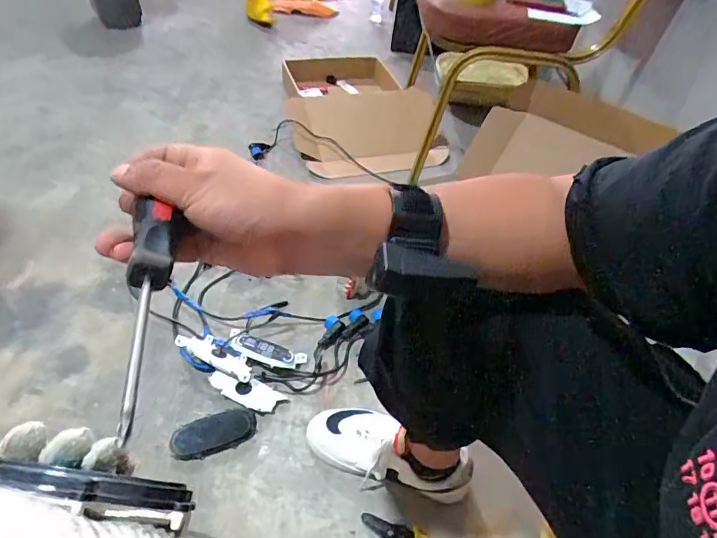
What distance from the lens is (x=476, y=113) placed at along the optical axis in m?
1.901

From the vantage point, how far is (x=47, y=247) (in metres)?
1.039

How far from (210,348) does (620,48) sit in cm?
116.4

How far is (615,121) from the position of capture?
4.186 ft

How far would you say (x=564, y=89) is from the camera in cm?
117.8

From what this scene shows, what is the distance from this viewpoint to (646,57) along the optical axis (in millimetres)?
1140

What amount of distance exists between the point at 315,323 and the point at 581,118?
0.899 m

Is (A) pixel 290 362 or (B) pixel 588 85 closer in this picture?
(A) pixel 290 362

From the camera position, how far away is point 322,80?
1910 millimetres

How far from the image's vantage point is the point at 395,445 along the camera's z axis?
69.4 cm

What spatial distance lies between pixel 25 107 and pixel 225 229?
1.842m

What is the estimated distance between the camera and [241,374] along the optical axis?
848 millimetres

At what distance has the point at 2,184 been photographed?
1.318 m

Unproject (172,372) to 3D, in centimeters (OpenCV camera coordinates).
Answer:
(-35.5, 19.7, 88.2)

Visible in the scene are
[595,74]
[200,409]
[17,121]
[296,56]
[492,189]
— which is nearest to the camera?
[492,189]

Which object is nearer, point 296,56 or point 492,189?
point 492,189

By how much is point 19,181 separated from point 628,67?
1.666m

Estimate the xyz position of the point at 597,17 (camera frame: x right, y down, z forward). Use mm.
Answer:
(595, -627, 1152)

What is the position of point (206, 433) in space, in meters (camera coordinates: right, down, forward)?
(-0.258, 0.279, 0.782)

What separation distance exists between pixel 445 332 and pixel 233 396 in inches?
21.57

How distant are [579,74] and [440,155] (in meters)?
0.501

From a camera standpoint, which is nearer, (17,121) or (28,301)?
(28,301)

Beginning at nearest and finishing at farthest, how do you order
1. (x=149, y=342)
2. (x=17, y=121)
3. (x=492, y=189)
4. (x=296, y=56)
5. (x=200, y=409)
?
(x=492, y=189), (x=200, y=409), (x=149, y=342), (x=17, y=121), (x=296, y=56)
